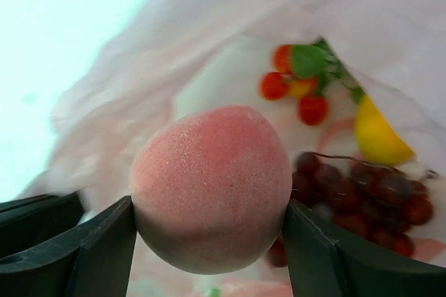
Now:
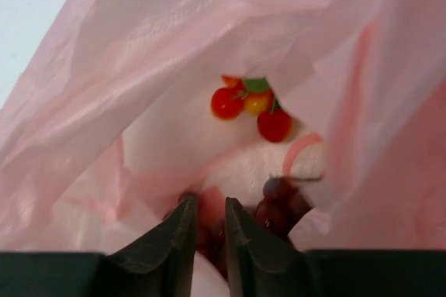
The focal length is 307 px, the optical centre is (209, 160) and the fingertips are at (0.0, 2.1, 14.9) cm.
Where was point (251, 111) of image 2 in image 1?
[294, 95]
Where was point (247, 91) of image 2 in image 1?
[293, 77]
